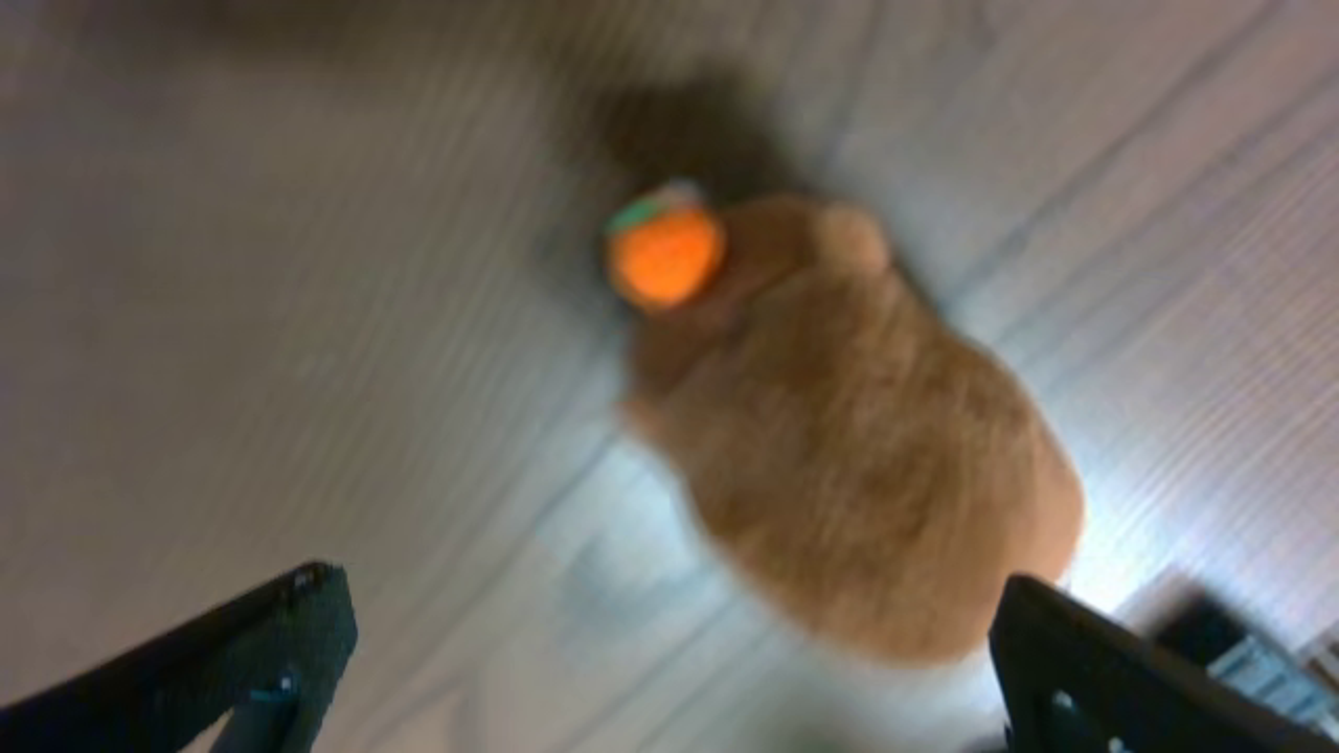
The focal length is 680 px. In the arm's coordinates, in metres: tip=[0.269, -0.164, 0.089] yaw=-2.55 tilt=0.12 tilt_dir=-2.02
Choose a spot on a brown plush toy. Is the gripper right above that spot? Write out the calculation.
Brown plush toy: at (852, 438)
Where the gripper would land: (627, 367)
Offset right in the image ≈ 0.044 m
Offset up in the image ≈ 0.004 m
Image right, in the arm's axes = (cos(yaw), sin(yaw)) = (cos(-2.55), sin(-2.55)) = (-0.830, -0.558)
Image up, in the arm's axes = (-sin(yaw), cos(yaw)) = (0.558, -0.830)
Move = offset right * image right + offset up * image up = 0.044 * (-0.830, -0.558) + 0.004 * (0.558, -0.830) = (-0.034, -0.028) m
Target = tip + move = (0.269, -0.164) + (-0.034, -0.028) = (0.235, -0.192) m
Length of the move = sqrt((-0.034)^2 + (-0.028)^2) = 0.044 m
Lined up (within 0.02 m)? 0.044 >= 0.02, so no
